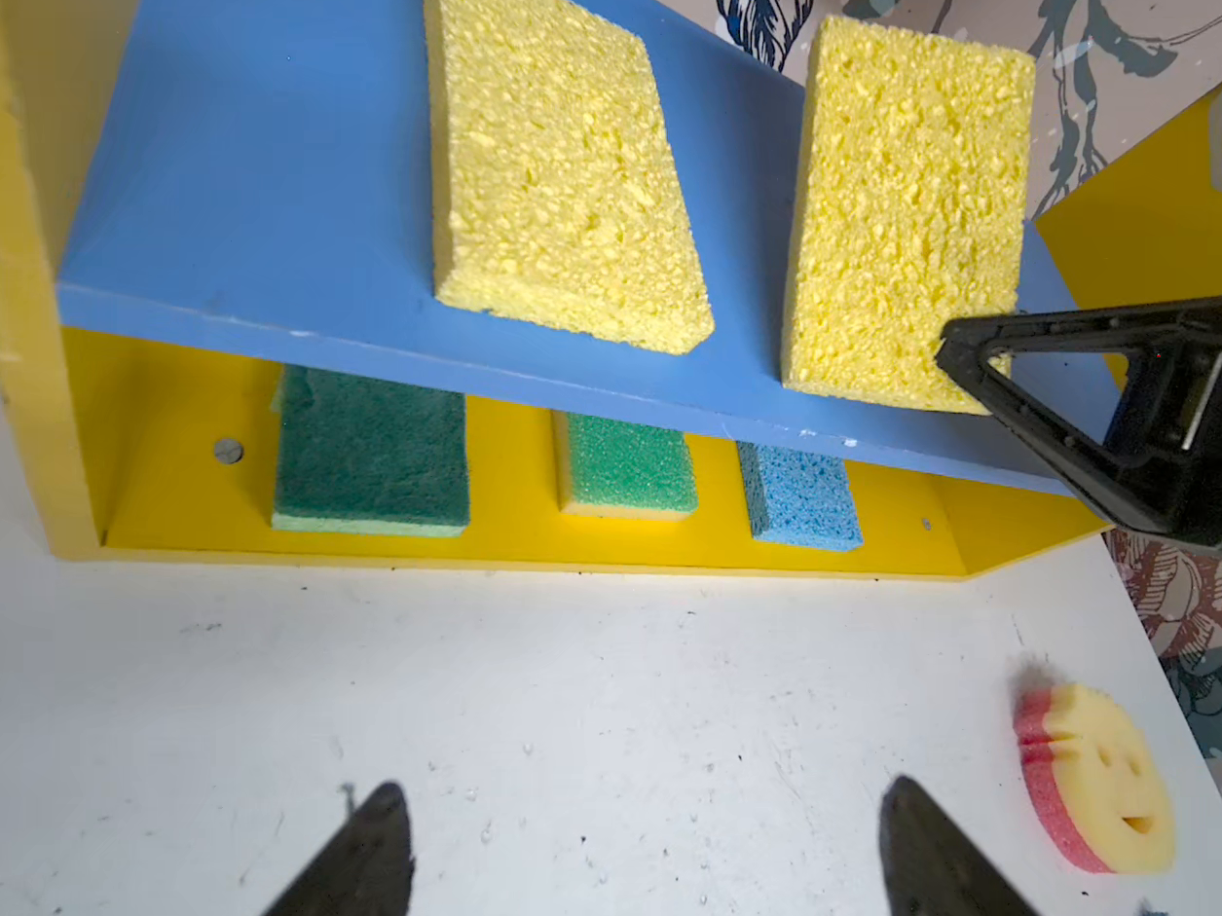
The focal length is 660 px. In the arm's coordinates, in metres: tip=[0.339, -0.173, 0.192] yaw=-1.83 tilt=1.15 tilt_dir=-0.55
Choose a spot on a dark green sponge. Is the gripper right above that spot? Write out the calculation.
Dark green sponge: at (371, 449)
Going straight down, the gripper lands at: (351, 863)
Offset right in the picture ≈ -0.031 m, after correcting for the viewing angle (in raw pixels, the point is right of the landing spot)
Offset up in the picture ≈ 0.126 m
Picture right, in the arm's axes = (cos(yaw), sin(yaw)) = (cos(-1.83), sin(-1.83)) = (-0.256, -0.967)
Picture up, in the arm's axes = (-sin(yaw), cos(yaw)) = (0.967, -0.256)
Move = offset right · picture right + offset up · picture up = -0.031 · (-0.256, -0.967) + 0.126 · (0.967, -0.256) = (0.130, -0.002) m
Target = tip + move = (0.339, -0.173) + (0.130, -0.002) = (0.469, -0.175) m
Distance to move = √(0.130² + (-0.002)²) = 0.130 m
Lined up (within 0.02 m)? 0.130 ≥ 0.02, so no
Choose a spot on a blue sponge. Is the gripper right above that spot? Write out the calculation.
Blue sponge: at (799, 493)
Going straight down, the gripper lands at: (351, 863)
Offset right in the picture ≈ 0.202 m
Offset up in the picture ≈ 0.178 m
Picture right, in the arm's axes = (cos(yaw), sin(yaw)) = (cos(-1.83), sin(-1.83)) = (-0.256, -0.967)
Picture up, in the arm's axes = (-sin(yaw), cos(yaw)) = (0.967, -0.256)
Move = offset right · picture right + offset up · picture up = 0.202 · (-0.256, -0.967) + 0.178 · (0.967, -0.256) = (0.120, -0.241) m
Target = tip + move = (0.339, -0.173) + (0.120, -0.241) = (0.459, -0.414) m
Distance to move = √(0.120² + (-0.241)²) = 0.269 m
Lined up (within 0.02 m)? 0.269 ≥ 0.02, so no
